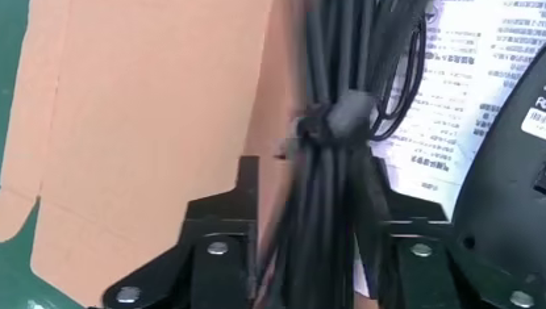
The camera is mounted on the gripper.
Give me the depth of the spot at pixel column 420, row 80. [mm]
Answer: around 259 mm
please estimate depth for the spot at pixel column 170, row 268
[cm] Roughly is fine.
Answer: around 12 cm
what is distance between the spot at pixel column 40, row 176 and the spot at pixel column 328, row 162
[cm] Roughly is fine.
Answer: around 30 cm
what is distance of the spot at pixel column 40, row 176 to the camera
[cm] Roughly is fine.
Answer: around 40 cm
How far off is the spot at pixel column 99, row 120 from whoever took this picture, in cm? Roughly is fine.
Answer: around 36 cm
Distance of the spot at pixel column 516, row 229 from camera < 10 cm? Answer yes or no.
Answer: no
